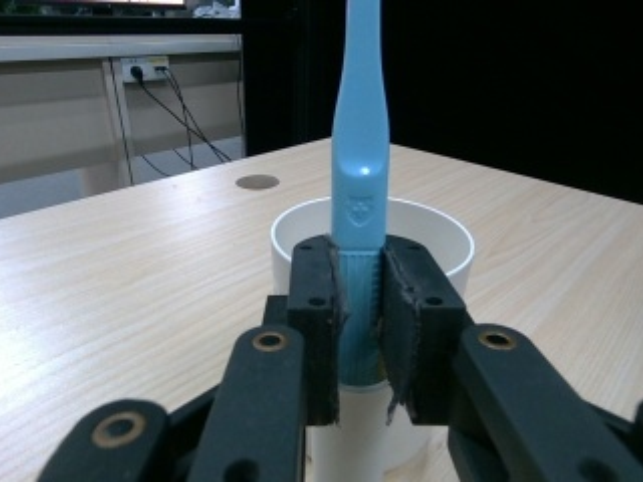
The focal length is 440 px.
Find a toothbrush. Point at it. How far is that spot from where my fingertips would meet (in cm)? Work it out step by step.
Where the fingertips would meet: at (358, 270), depth ≈ 11.4 cm
Toothbrush: at (360, 123), depth ≈ 9.3 cm
Ahead = object depth − fingertip depth = 9.3 − 11.4 = -2.1 cm
Right of the fingertips ≈ -0.1 cm
Down from the fingertips ≈ -3.3 cm
Straight-line distance = √(ahead² + right² + down²) = √((-2.1)² + (-0.1)² + (-3.3)²) = 3.9 cm
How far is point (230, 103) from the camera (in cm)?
164.3
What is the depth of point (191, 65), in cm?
148.5
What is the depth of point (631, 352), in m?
0.252
